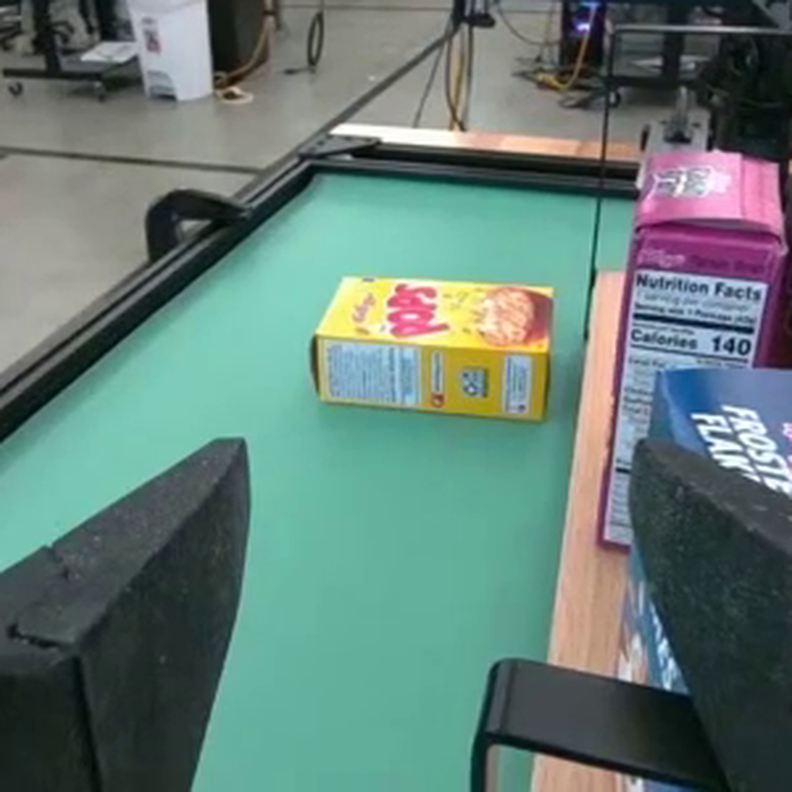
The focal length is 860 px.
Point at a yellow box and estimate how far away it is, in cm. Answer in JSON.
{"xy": [424, 343], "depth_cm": 43.1}
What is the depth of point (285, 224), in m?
0.663
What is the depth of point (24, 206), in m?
2.566
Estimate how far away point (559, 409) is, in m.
0.446
